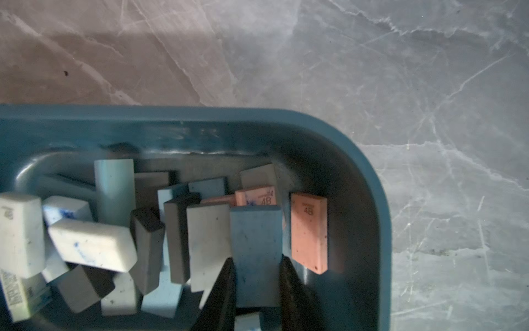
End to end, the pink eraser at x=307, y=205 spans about 1.8 in.
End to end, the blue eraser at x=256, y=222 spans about 1.8 in.
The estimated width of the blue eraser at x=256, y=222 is 0.9 in.
